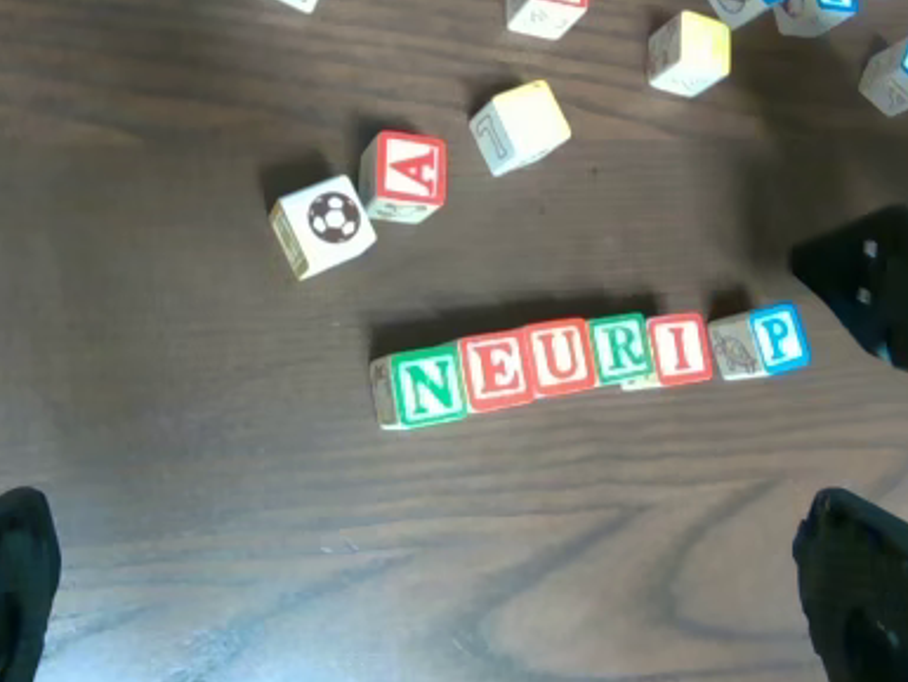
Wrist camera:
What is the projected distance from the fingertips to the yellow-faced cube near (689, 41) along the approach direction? Close to 32.5 centimetres.
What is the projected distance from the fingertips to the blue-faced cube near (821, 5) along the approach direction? Close to 37.4 centimetres.
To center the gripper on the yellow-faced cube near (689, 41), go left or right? It's right for the yellow-faced cube near (689, 41).
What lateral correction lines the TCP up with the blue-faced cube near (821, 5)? About 22.3 centimetres to the right, I think.
